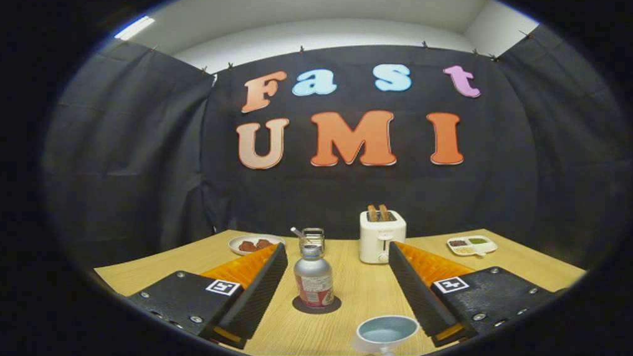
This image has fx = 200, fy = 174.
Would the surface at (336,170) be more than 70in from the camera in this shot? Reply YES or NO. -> NO
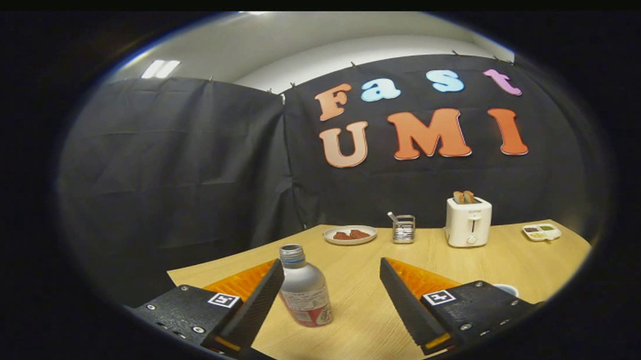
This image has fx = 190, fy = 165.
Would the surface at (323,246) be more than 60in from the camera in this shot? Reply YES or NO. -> NO
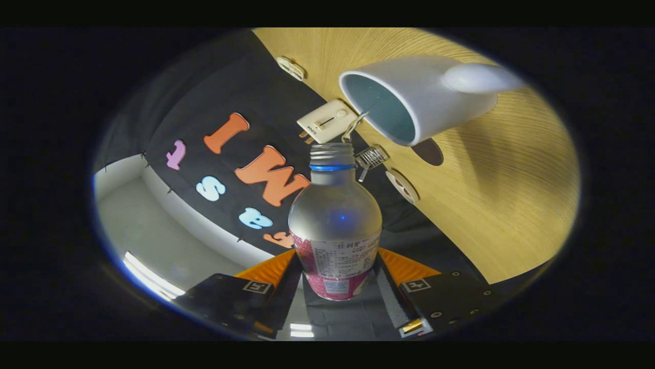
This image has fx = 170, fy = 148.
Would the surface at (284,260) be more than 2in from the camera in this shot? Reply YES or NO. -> YES
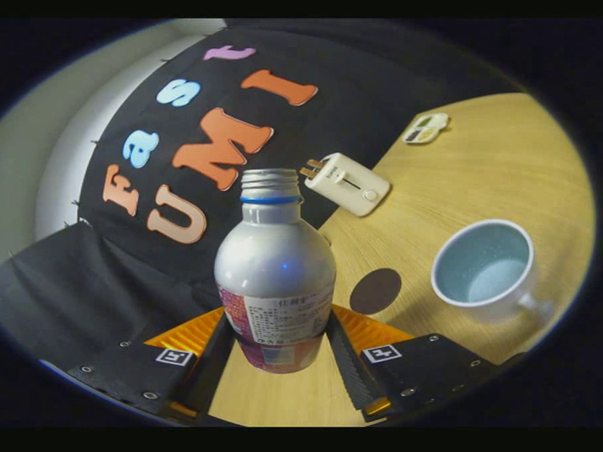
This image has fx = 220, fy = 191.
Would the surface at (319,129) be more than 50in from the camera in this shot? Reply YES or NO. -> NO
